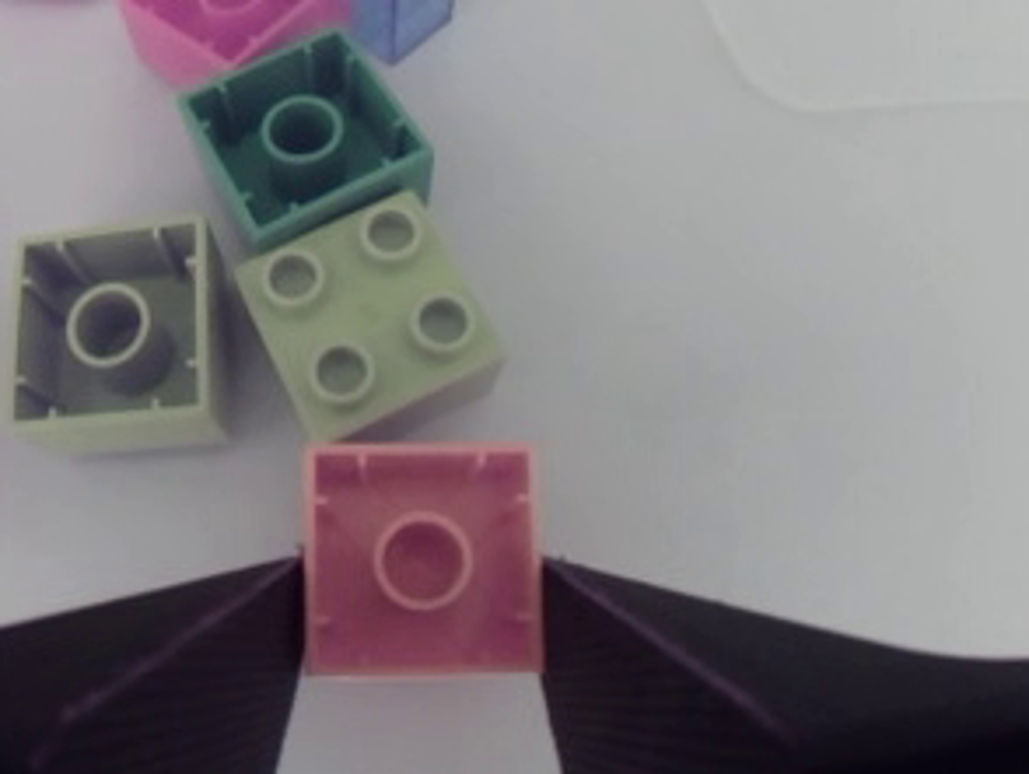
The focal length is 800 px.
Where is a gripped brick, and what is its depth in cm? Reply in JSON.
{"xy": [421, 555], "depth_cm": 13.3}
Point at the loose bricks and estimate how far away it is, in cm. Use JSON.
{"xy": [365, 316], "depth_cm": 11.6}
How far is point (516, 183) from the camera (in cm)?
14.7
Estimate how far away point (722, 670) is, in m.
0.065
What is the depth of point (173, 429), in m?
0.110
